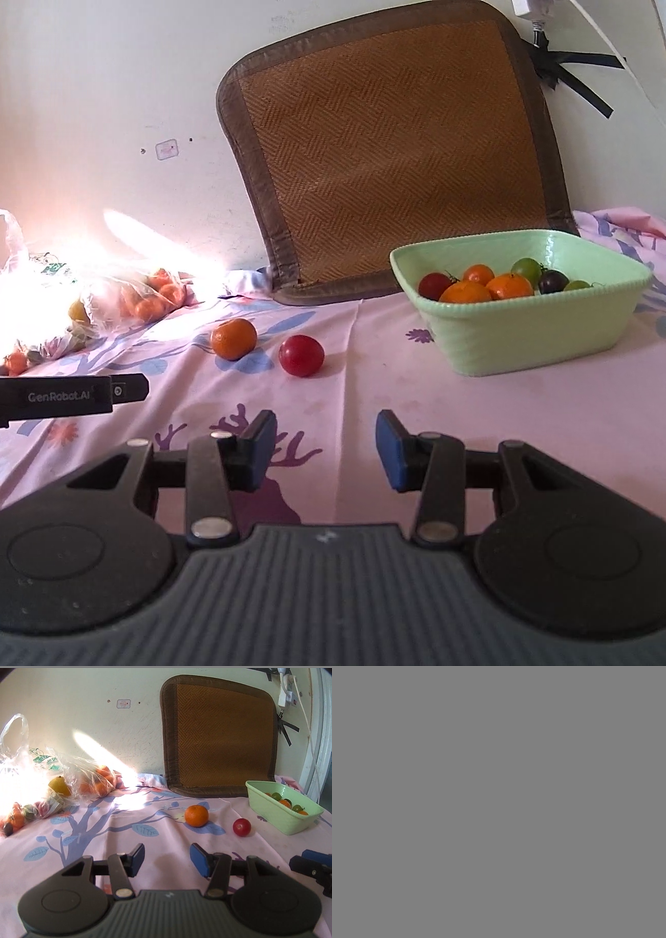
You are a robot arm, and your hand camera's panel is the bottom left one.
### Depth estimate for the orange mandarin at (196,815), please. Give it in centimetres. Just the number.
23.1

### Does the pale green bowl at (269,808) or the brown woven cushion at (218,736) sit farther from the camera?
brown woven cushion

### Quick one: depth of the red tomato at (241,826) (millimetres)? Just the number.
214

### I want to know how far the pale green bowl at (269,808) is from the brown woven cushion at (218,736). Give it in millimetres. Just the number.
234

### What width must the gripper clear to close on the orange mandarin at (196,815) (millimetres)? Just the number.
39

